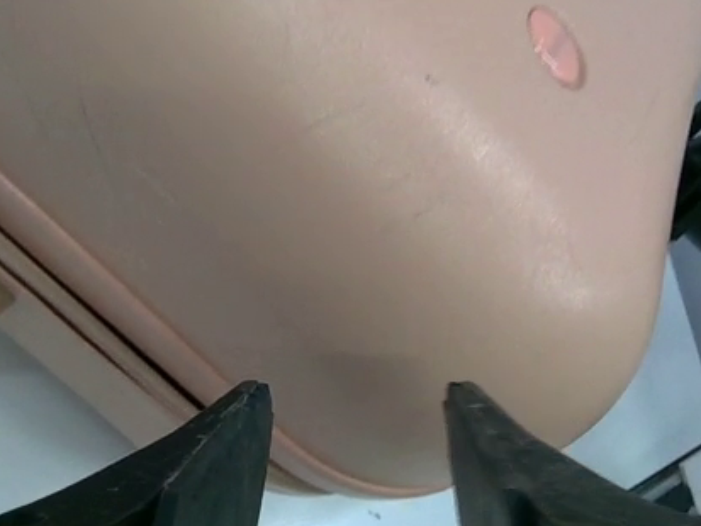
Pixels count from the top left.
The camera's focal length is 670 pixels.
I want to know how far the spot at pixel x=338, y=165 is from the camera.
I'd estimate 15.0 centimeters.
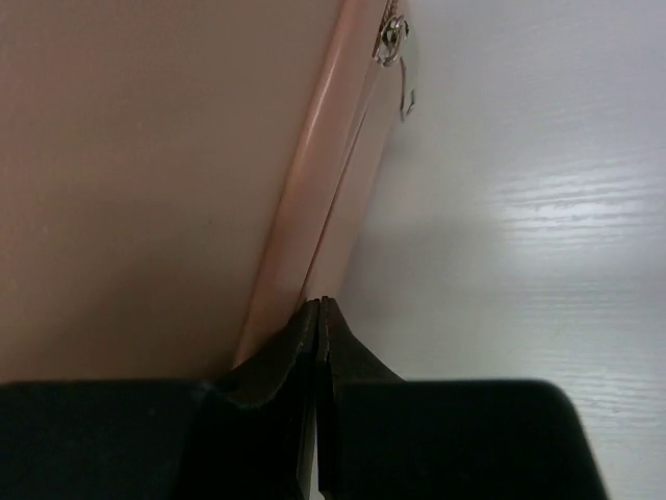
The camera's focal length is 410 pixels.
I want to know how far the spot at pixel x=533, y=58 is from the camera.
I'd estimate 21.1 centimeters.
